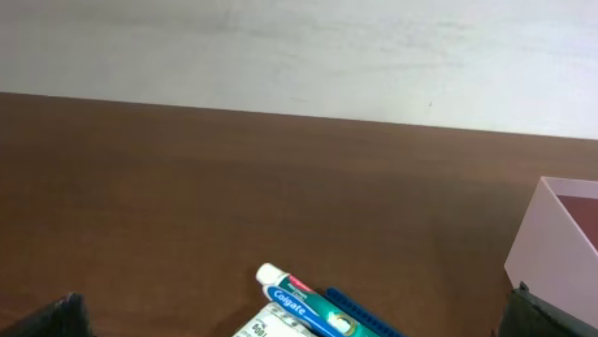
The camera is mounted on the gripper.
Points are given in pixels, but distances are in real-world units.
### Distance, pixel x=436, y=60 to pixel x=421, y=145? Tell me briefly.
About 11.8 centimetres, straight-line.

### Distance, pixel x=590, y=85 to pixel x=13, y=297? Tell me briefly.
About 69.6 centimetres, straight-line.

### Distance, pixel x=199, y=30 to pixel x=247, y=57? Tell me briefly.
About 7.5 centimetres, straight-line.

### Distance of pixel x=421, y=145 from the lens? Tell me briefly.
Approximately 56.7 centimetres.

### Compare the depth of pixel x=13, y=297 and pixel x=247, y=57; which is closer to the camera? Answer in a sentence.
The closer one is pixel x=13, y=297.

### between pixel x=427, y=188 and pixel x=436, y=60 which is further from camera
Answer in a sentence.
Pixel x=436, y=60 is the farther one.

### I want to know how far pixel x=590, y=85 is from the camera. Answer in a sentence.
It's about 57.1 centimetres away.

